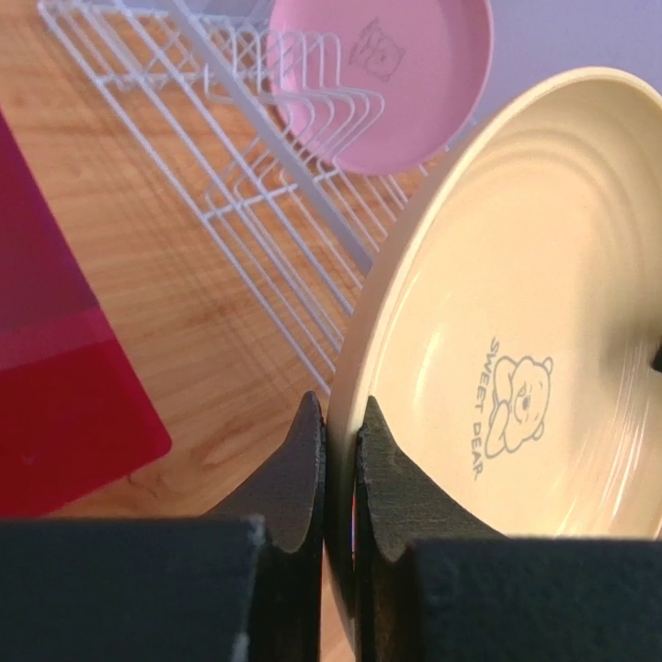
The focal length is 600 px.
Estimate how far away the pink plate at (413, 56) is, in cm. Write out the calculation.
True size ≈ 18.9 cm
Opposite edges: (270, 87), (484, 87)
Size in pixels = 484 - 270 = 214 px
Distance from the camera = focal length × true size / size in pixels = 600 × 18.9 / 214 = 53.0 cm
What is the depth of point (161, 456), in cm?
29.5
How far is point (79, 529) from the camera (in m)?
0.034
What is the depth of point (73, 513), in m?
0.281
